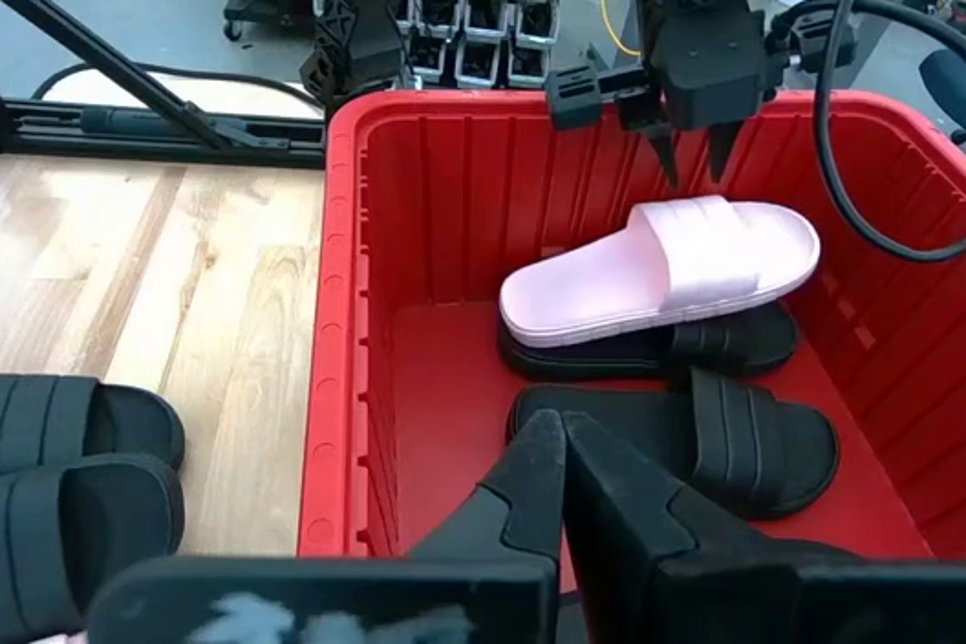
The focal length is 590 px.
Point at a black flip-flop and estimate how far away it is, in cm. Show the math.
Location: (740, 344)
Edges: (503, 356), (797, 336)
Size in the image = sqrt((797 - 503)^2 + (356 - 336)^2) = 295 px
True size ≈ 26.1 cm
Distance from the camera = focal length * true size / size in the image = 590 * 26.1 / 295 = 52.2 cm
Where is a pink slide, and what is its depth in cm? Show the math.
Location: (707, 257)
Edges: (500, 295), (815, 232)
Size in the image = sqrt((815 - 500)^2 + (295 - 232)^2) = 321 px
True size ≈ 25.4 cm
Distance from the camera = focal length * true size / size in the image = 590 * 25.4 / 321 = 46.7 cm
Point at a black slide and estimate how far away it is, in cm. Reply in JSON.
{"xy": [32, 533], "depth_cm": 31.2}
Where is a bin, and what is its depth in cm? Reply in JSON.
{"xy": [933, 364], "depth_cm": 42.9}
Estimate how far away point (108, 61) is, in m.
0.555
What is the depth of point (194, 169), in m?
0.640
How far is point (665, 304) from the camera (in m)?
0.454
